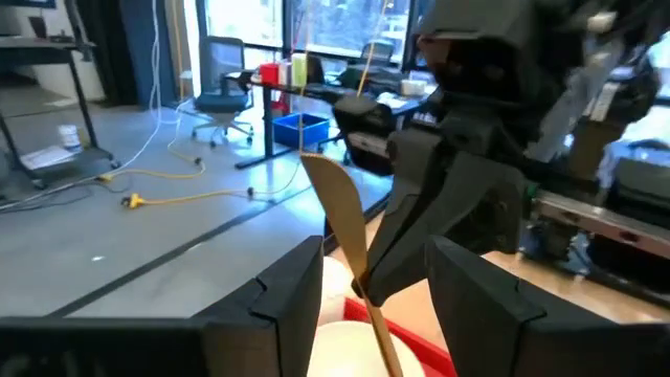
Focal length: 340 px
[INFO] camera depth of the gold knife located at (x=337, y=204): 0.13m.
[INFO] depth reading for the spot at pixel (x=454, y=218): 0.15m.
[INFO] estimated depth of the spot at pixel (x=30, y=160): 2.60m.
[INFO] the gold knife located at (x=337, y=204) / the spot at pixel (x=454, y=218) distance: 0.05m.
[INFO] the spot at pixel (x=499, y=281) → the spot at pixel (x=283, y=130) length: 3.56m.
